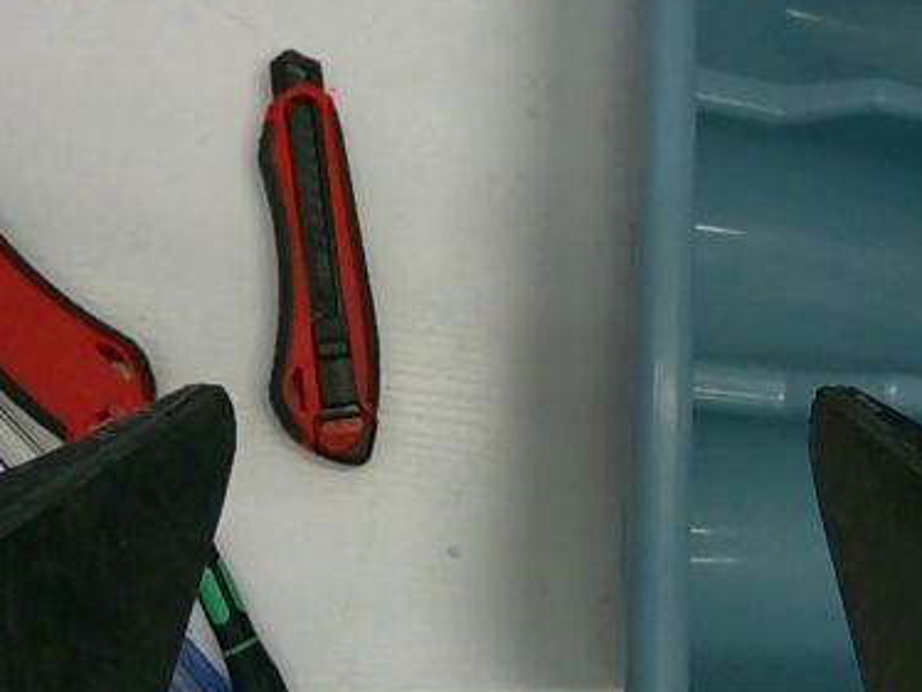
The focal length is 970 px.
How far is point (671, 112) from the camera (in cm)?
32.7
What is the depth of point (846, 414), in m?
0.133
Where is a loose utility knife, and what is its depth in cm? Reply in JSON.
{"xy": [321, 262], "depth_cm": 35.0}
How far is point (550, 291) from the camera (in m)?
0.397
